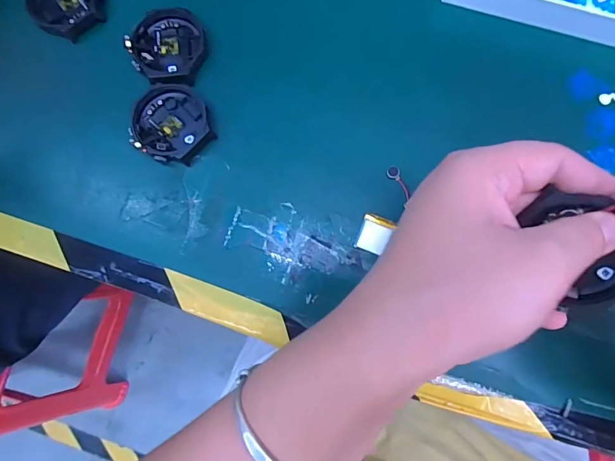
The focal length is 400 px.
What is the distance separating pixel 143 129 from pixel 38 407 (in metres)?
0.72

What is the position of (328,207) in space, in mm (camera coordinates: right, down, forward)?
(13, -15, 256)

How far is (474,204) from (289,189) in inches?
5.23

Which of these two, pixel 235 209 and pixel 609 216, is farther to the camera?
pixel 235 209

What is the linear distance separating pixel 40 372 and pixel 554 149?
1161 millimetres

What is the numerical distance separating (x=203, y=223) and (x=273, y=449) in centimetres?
15.0

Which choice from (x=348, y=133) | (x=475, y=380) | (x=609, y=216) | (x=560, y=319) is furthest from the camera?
(x=348, y=133)

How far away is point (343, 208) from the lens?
0.840 ft

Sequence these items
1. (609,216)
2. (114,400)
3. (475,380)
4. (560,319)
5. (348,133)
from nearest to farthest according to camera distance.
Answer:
1. (609,216)
2. (560,319)
3. (475,380)
4. (348,133)
5. (114,400)

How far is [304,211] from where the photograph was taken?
0.840 feet

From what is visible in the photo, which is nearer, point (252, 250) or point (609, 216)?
point (609, 216)

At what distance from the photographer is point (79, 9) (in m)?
0.28

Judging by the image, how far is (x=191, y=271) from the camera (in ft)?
0.84

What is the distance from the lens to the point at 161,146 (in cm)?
25.7

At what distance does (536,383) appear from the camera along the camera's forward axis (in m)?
0.24

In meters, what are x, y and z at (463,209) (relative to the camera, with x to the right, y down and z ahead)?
(0.057, -0.008, 0.146)

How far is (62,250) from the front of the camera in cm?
26.0

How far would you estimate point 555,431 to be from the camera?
23.1 cm

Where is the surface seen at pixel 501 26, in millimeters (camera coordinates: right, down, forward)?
(126, -133, 257)

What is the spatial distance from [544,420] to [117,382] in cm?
97.5

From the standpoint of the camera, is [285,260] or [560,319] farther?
[285,260]

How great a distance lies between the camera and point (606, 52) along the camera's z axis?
0.26m

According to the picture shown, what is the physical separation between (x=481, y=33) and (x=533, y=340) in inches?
7.68
